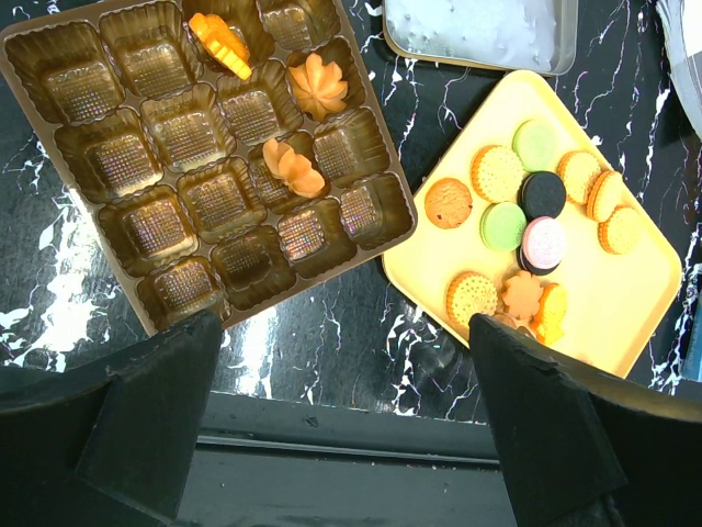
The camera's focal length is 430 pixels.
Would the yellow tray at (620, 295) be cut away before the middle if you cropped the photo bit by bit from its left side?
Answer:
no
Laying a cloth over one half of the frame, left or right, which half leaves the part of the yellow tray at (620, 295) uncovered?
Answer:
left
